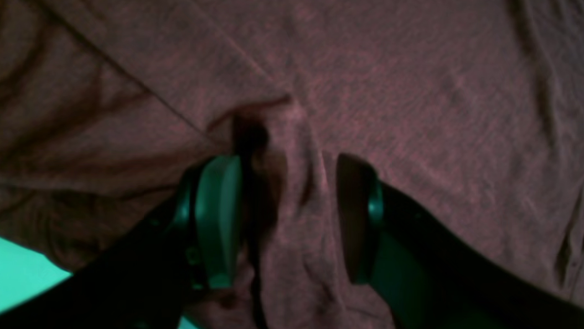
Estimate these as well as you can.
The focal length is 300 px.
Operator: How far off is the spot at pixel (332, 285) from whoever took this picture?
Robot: Around 5.5 inches
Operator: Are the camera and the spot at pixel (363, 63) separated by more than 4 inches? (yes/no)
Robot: Yes
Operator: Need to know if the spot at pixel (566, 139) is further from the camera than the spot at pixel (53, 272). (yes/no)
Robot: Yes
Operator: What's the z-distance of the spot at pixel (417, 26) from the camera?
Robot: Around 7.2 inches
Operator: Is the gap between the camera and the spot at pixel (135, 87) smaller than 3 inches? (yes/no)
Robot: No
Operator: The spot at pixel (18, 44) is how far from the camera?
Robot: Around 4.8 inches
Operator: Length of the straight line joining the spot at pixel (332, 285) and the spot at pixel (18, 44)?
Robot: Around 6.6 inches
